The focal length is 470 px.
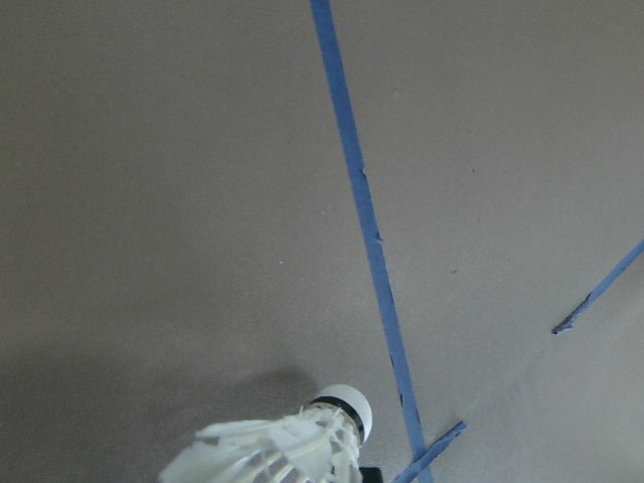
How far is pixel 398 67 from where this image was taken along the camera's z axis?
229 millimetres

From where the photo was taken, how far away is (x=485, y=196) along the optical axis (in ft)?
0.94

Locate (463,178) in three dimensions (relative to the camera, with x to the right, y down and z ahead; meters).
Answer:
(0.081, -0.041, 0.270)

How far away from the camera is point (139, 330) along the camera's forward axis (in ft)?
0.54

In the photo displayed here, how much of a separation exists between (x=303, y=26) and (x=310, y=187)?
65 mm

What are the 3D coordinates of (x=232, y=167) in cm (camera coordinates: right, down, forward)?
(-3.3, -3.1, 17.9)

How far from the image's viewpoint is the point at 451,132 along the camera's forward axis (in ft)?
0.85

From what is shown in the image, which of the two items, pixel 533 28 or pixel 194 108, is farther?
pixel 533 28

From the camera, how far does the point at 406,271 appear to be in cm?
24.9

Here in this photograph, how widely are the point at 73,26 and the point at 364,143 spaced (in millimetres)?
124

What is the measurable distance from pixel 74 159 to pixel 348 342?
14.2cm

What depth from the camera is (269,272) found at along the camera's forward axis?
0.20 metres

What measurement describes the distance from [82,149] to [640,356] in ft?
1.79

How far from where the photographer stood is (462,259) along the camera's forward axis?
280 millimetres

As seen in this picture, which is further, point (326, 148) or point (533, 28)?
point (533, 28)

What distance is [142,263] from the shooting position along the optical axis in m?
0.16

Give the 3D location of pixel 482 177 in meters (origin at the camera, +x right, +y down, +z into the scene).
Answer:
(0.096, -0.044, 0.283)

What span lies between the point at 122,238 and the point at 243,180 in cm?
5.0

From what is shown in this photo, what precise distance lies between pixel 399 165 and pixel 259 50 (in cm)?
9.0

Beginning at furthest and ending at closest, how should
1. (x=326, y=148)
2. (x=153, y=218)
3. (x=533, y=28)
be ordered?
(x=533, y=28) > (x=326, y=148) > (x=153, y=218)

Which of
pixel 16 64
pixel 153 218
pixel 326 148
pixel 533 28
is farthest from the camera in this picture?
pixel 533 28

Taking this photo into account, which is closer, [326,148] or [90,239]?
[90,239]

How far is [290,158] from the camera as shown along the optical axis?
0.20 m
